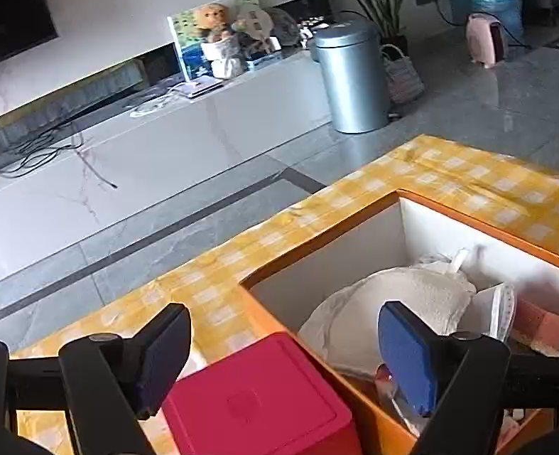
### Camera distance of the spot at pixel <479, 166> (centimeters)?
76.5 centimeters

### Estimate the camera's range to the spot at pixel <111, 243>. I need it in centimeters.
173.7 centimeters

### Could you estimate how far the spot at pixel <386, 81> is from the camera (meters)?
1.956 meters

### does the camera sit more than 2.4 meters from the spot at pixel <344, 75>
no

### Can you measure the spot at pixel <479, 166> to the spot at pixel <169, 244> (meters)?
1.103 meters

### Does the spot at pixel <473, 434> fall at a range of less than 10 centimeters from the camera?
yes

